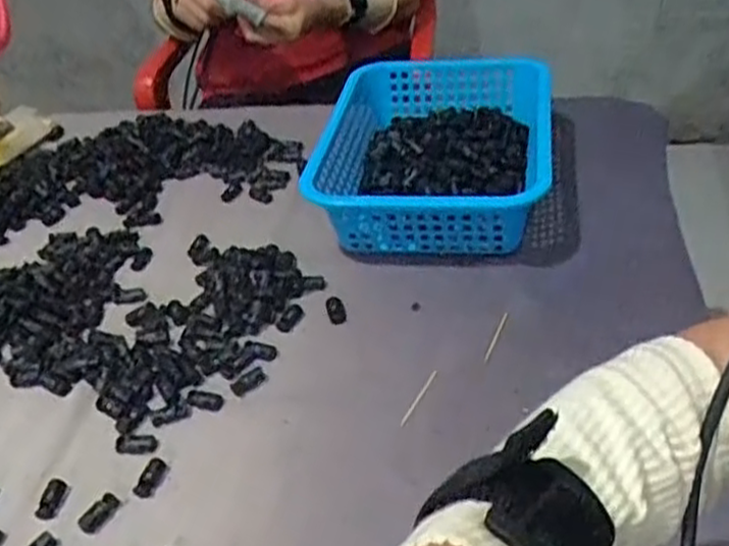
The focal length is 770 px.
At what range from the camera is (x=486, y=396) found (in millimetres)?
573

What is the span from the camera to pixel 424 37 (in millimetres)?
1251

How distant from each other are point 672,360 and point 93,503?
1.329 feet

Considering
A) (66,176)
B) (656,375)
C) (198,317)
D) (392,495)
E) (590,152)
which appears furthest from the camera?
(590,152)

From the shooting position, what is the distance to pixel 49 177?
89.9 centimetres

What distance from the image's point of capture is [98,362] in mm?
628

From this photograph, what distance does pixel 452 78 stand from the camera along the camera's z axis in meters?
0.86

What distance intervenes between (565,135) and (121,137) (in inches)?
20.88

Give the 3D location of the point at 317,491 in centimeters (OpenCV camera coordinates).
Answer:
(-3.1, 14.8, 52.5)

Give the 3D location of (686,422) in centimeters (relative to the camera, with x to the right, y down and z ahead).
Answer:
(11.5, 5.3, 27.0)

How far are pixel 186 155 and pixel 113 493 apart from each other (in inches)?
17.97

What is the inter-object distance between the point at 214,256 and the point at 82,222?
0.19m

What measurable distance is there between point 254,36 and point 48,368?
0.52 m

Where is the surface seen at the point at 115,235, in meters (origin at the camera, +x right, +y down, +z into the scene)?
(-0.251, -0.038, 0.799)

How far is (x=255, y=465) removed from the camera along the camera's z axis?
0.55 metres

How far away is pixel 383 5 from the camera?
113.0cm

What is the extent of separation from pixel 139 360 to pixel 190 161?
0.32 meters

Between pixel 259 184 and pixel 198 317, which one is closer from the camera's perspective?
pixel 198 317

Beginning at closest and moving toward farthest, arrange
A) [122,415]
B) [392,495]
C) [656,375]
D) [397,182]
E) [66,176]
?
[656,375] → [392,495] → [122,415] → [397,182] → [66,176]

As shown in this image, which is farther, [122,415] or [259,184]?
[259,184]

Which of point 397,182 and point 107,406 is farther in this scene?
point 397,182

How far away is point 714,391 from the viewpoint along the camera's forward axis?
0.28 metres

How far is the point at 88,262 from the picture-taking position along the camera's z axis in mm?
755
